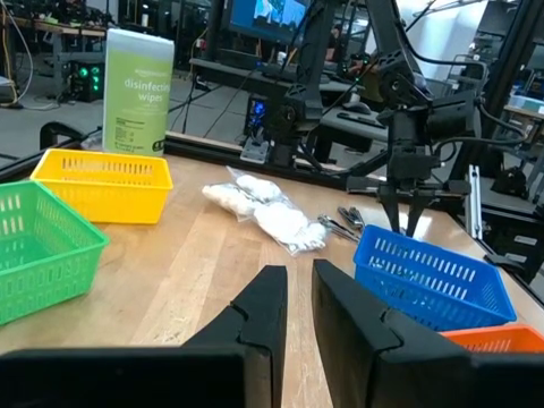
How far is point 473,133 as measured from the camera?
52.5 centimetres

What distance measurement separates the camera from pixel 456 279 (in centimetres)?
43.9

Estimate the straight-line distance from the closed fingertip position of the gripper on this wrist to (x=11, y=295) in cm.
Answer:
26.5

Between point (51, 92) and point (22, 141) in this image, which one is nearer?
point (22, 141)

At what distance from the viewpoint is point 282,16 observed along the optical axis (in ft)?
3.878

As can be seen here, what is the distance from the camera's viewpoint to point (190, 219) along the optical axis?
50.7cm

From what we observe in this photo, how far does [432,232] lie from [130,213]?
0.499 meters

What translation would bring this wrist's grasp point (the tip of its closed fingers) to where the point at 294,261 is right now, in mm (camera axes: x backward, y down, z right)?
(-352, 52, 20)

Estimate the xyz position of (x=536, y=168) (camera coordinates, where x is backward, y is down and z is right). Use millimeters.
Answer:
(-3257, -314, 2328)

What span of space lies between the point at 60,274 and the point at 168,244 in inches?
5.89

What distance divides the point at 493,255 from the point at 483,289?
21.3 cm

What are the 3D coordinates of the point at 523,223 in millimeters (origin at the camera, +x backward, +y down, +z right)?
(-758, 41, 515)

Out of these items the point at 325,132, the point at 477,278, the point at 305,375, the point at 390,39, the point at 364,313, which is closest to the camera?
the point at 364,313

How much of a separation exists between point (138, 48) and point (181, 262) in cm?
37.6

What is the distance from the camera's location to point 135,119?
2.060 ft

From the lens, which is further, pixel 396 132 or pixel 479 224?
pixel 479 224

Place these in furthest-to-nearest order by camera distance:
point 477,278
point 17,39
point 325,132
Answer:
point 17,39
point 325,132
point 477,278

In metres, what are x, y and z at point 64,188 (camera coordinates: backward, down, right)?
(-0.405, -0.017, -0.234)

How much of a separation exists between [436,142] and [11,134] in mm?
3006

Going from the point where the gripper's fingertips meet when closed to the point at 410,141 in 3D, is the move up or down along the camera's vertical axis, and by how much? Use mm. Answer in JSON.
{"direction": "up", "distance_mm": 115}

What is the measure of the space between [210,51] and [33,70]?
322.2 cm

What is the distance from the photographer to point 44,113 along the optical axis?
10.555 feet

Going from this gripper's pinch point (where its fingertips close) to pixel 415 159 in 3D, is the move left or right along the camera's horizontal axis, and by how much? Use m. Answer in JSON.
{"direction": "right", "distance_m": 0.200}

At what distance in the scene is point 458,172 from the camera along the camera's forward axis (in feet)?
2.424

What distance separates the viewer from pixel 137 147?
0.651 meters

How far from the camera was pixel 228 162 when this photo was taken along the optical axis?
74.1 cm

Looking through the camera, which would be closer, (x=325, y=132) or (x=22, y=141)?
(x=325, y=132)
